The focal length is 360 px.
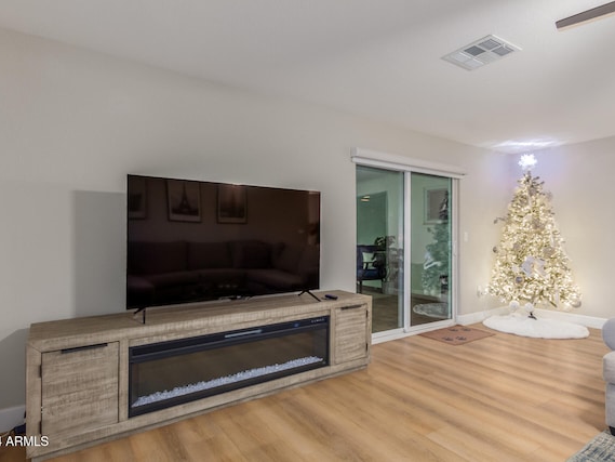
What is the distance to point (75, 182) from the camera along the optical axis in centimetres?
251

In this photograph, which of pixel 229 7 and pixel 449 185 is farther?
pixel 449 185

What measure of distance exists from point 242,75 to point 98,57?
1.00 m

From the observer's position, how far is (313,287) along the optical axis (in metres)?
3.19

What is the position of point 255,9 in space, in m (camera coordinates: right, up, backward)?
(-0.29, 1.25, -2.04)

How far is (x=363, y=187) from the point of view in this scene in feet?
13.3

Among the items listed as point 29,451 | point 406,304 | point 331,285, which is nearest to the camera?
point 29,451

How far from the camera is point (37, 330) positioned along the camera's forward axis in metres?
2.14

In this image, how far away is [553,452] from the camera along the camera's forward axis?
1.97m

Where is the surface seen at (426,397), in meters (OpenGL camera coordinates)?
(0.89, -1.24, -2.67)

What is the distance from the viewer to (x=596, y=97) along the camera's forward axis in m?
3.20

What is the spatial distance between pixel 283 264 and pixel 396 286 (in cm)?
192

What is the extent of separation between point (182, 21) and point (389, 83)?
1.66 meters

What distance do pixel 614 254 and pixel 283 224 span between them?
4420mm

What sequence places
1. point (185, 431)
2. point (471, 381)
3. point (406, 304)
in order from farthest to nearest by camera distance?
point (406, 304) > point (471, 381) > point (185, 431)

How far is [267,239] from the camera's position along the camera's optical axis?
2909mm

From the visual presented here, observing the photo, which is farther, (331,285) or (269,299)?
(331,285)

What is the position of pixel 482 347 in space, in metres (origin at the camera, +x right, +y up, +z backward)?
(1.91, -1.27, -3.88)

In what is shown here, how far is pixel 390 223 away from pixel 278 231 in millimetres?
1843

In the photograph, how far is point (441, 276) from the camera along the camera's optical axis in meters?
4.85

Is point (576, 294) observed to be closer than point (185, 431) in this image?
No

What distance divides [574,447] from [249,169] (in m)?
2.94

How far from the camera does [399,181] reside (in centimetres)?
437
